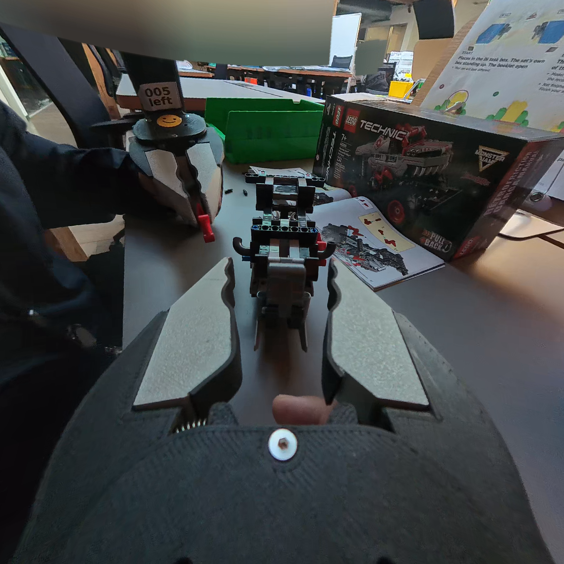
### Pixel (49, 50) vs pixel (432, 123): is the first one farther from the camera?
Yes

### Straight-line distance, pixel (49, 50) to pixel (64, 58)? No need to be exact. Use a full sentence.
The estimated distance from pixel (64, 58) to pixel (49, 50) is 4 in.

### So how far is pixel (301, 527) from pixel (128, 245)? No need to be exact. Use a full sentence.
The distance from pixel (301, 527) to pixel (128, 245) is 13 in.

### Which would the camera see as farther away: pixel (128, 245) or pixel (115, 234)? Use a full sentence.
Between pixel (128, 245) and pixel (115, 234), the greater distance from the camera belongs to pixel (115, 234).

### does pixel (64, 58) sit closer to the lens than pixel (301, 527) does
No

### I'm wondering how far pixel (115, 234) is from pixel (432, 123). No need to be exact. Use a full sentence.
Pixel (432, 123) and pixel (115, 234) sit about 64 in from each other.

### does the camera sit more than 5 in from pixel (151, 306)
Yes

